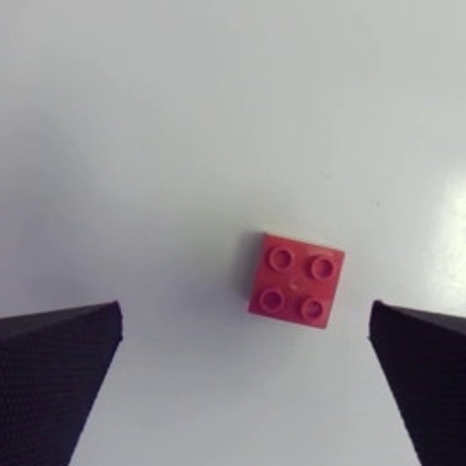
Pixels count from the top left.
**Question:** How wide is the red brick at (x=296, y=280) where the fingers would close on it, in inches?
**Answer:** 1.2 inches

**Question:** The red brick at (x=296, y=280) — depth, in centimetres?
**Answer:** 15.3 centimetres

